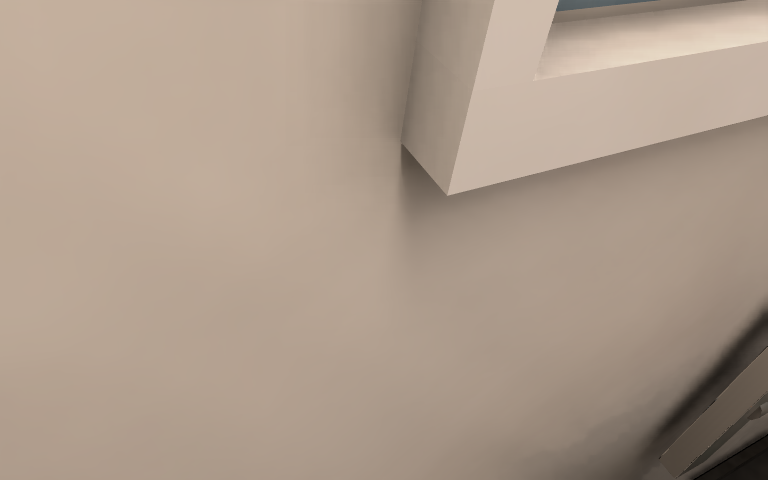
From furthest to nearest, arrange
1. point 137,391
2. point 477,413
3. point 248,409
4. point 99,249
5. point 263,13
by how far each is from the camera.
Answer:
point 477,413 → point 248,409 → point 137,391 → point 99,249 → point 263,13

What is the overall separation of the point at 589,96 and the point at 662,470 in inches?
43.27

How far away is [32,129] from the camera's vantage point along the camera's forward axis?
0.133m

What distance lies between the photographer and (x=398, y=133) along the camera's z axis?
0.188m

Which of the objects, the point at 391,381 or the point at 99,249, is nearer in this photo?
the point at 99,249

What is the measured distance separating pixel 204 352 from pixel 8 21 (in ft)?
0.436

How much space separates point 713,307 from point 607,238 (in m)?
0.253

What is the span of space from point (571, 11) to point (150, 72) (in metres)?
0.132

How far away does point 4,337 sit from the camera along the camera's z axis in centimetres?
16.9

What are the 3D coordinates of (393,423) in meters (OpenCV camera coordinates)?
(0.006, 0.110, 0.344)

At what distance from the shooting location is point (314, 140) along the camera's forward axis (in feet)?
0.570

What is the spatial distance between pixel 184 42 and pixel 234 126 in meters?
0.027

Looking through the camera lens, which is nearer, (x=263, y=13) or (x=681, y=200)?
(x=263, y=13)

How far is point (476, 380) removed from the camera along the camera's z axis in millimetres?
359

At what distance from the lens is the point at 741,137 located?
304mm

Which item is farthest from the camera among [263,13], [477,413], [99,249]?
[477,413]

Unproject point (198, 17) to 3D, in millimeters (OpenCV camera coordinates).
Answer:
(-43, -52, 134)

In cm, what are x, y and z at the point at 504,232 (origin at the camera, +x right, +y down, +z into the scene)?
(5.4, -0.3, 25.8)

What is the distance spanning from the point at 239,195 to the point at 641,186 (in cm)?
20.8

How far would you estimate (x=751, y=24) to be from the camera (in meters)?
0.207

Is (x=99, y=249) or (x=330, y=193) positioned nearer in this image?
(x=99, y=249)

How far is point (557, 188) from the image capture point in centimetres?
25.4

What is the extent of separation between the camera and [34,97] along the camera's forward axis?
0.129 metres
